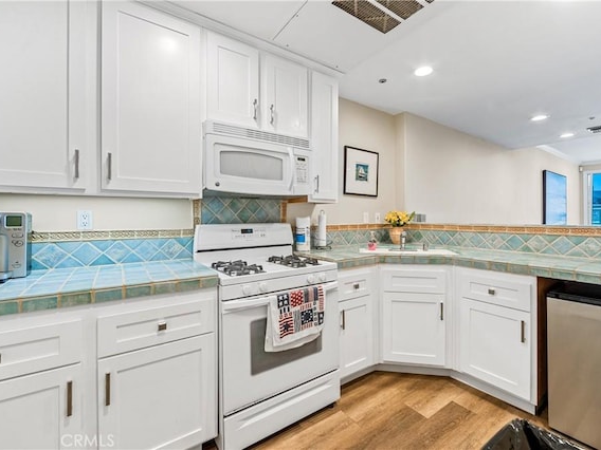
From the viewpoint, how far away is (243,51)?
1.95 meters

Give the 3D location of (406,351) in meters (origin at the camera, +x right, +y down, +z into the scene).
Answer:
(0.80, 0.95, 2.21)

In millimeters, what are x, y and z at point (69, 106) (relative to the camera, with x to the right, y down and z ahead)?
(-1115, -575, 1466)

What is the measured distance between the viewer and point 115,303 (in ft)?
4.26

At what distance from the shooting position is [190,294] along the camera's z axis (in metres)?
1.46

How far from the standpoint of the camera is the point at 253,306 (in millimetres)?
1566

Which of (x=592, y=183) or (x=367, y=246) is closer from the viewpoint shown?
(x=367, y=246)

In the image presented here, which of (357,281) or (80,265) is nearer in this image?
(80,265)

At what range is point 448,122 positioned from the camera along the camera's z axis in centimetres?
351

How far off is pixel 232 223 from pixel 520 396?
218 centimetres

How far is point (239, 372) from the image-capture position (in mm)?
1545

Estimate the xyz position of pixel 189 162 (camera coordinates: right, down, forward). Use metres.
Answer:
(-0.65, -0.37, 1.78)

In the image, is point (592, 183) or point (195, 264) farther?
point (592, 183)

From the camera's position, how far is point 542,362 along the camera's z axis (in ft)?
5.81

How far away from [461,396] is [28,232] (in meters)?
2.72

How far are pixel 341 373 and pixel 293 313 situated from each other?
27.9 inches

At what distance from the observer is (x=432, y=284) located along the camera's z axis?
7.05 ft

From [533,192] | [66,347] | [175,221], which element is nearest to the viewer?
[66,347]

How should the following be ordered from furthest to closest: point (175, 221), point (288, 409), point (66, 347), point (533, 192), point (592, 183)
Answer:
1. point (592, 183)
2. point (533, 192)
3. point (175, 221)
4. point (288, 409)
5. point (66, 347)

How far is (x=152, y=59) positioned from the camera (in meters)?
1.66

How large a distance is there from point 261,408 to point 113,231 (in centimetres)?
134

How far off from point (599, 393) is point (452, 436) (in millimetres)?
761

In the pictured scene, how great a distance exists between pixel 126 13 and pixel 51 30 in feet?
1.18
